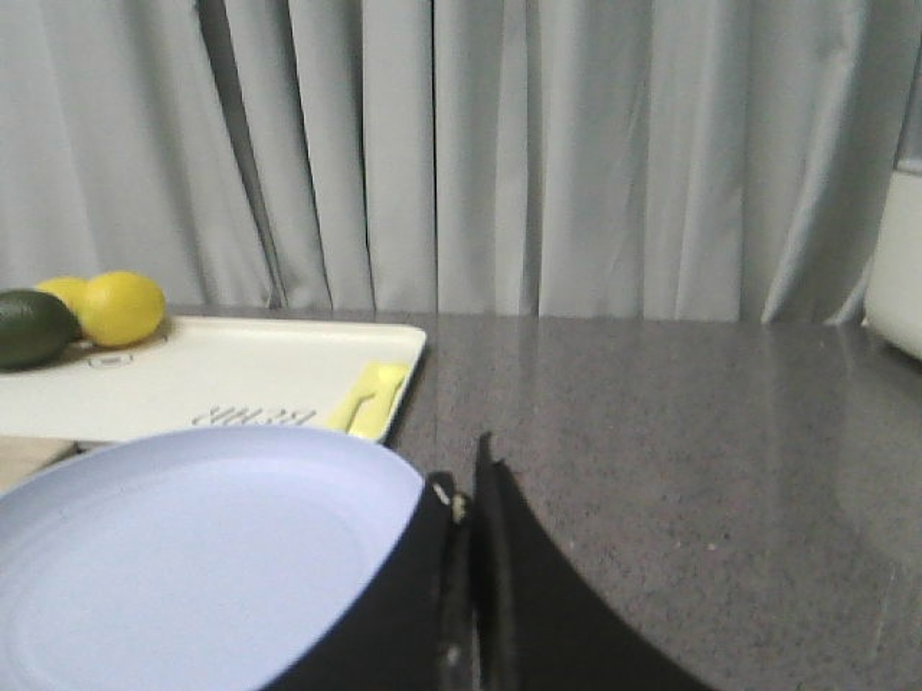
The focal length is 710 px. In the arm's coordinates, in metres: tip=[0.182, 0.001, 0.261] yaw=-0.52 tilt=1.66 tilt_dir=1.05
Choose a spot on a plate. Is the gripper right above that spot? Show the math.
Plate: pixel (190, 557)
Spot straight below the gripper: below the image
Gap right in the image: about -0.143 m
Gap up in the image: about 0.212 m
Image right, in the arm's axes = (cos(yaw), sin(yaw)) = (cos(-0.52), sin(-0.52)) = (0.868, -0.497)
Image up, in the arm's axes = (-sin(yaw), cos(yaw)) = (0.497, 0.868)
Move = gap right * image right + gap up * image up = -0.143 * (0.868, -0.497) + 0.212 * (0.497, 0.868) = (-0.019, 0.255) m
Target = tip + move = (0.182, 0.001) + (-0.019, 0.255) = (0.163, 0.256) m
Distance to move = sqrt((-0.019)^2 + 0.255^2) = 0.256 m
Lined up (within 0.02 m)? 0.256 >= 0.02, so no
